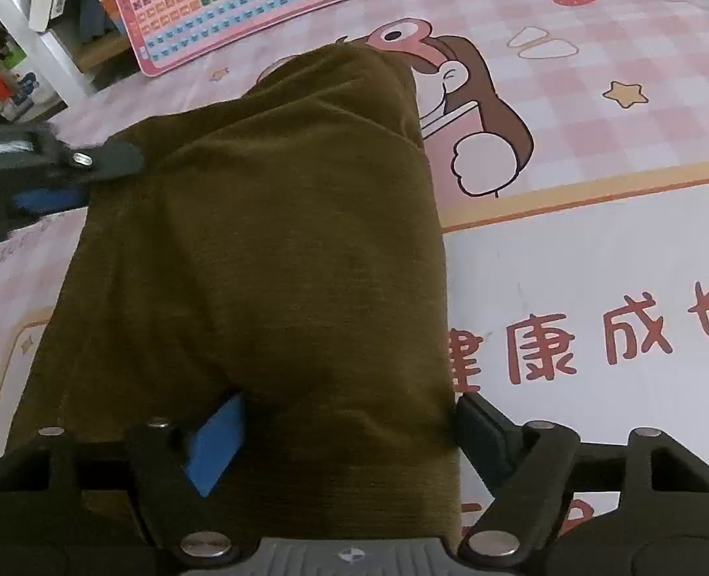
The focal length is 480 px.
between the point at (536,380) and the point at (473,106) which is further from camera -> point at (473,106)
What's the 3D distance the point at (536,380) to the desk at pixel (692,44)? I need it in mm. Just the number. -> 254
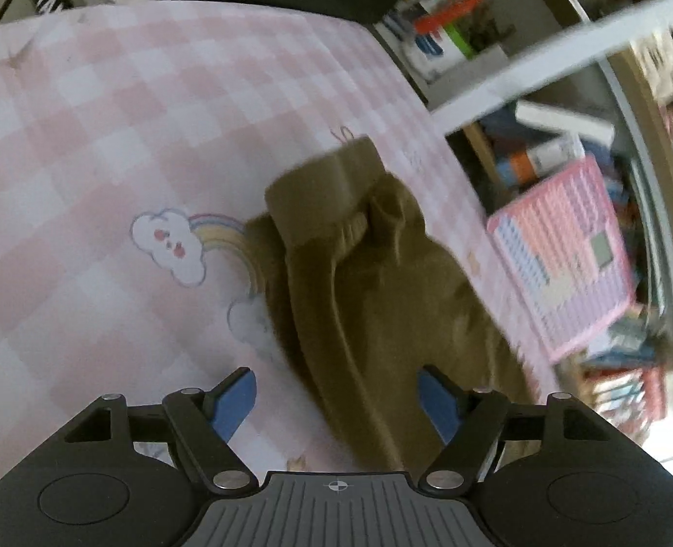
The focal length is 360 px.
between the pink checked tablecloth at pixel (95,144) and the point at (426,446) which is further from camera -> point at (426,446)
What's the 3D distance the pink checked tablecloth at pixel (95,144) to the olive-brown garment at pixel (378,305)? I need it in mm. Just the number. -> 164
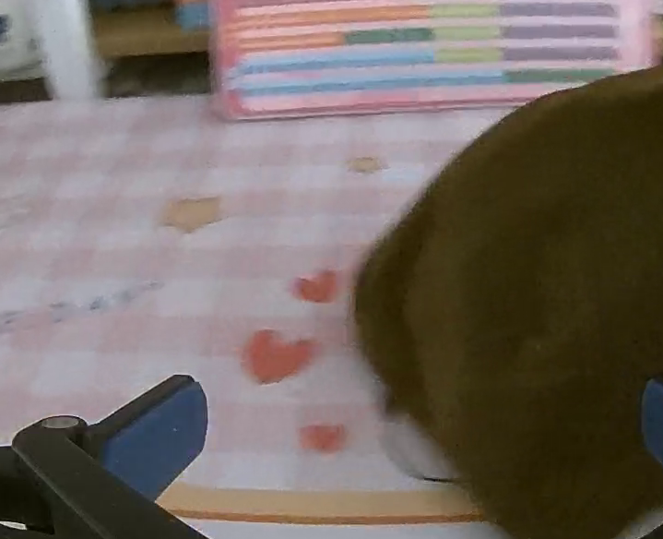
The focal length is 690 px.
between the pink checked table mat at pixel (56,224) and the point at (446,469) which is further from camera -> pink checked table mat at pixel (56,224)
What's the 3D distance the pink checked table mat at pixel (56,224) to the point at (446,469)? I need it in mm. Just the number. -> 281
